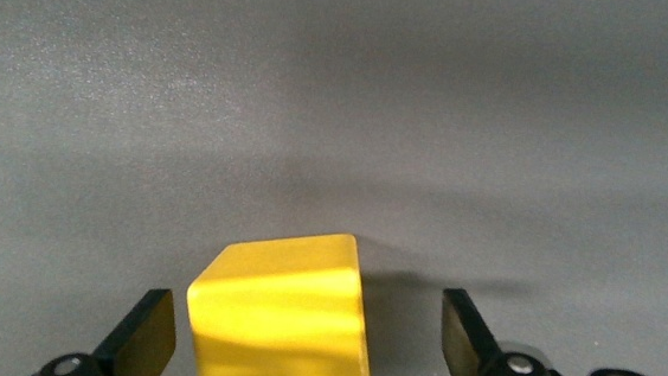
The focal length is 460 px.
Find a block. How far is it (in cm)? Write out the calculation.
Position in the image: (276, 319)
Edges: (194, 344), (364, 328)
Size in pixels = sqrt((364 - 194)^2 + (344 - 328)^2) = 171 px
True size: about 4.8 cm
Depth = focal length * true size / size in pixels = 460 * 4.8 / 171 = 12.9 cm
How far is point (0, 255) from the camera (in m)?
0.181
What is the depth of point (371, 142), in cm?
17.8
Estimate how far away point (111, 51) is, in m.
0.178
